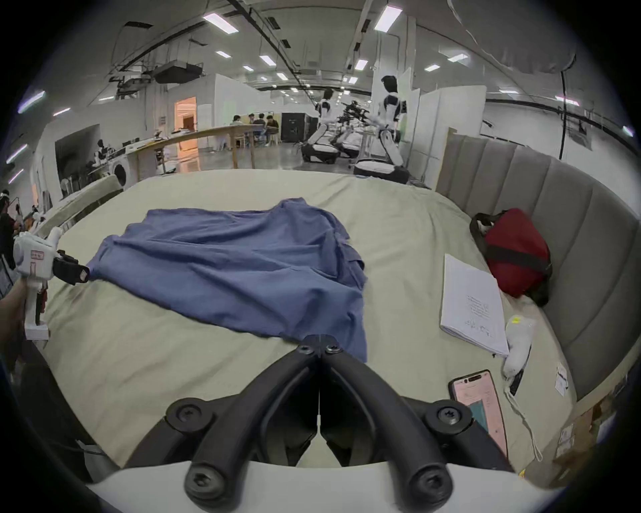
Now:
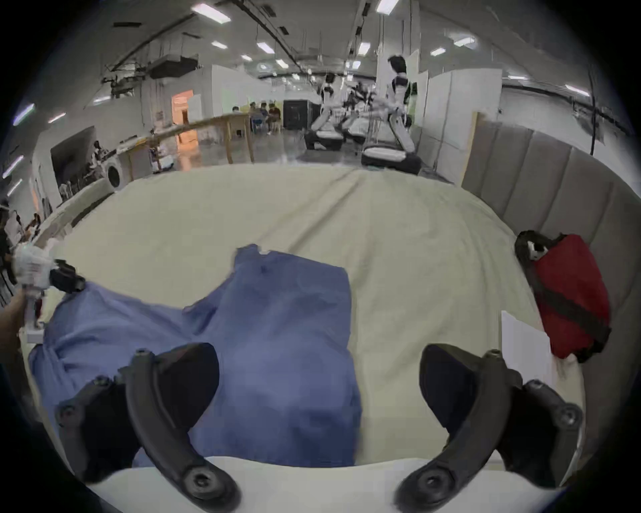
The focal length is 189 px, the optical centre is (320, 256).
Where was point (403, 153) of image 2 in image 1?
[392, 167]
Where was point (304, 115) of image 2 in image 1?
[301, 128]
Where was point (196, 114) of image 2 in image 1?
[206, 122]
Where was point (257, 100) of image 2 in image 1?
[255, 111]
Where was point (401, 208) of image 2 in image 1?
[378, 200]
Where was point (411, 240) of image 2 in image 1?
[382, 216]
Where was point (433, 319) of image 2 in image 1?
[392, 250]
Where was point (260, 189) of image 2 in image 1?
[275, 186]
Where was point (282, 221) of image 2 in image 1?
hidden
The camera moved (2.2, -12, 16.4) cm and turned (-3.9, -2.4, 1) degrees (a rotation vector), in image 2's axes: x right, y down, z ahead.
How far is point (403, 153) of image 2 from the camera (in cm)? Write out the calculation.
In image 1: (392, 167)
Lens distortion: too large to triangulate
Depth by eye: about 181.9 cm
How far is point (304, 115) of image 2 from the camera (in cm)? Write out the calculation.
In image 1: (301, 128)
Lens distortion: too large to triangulate
Depth by eye: about 610.5 cm
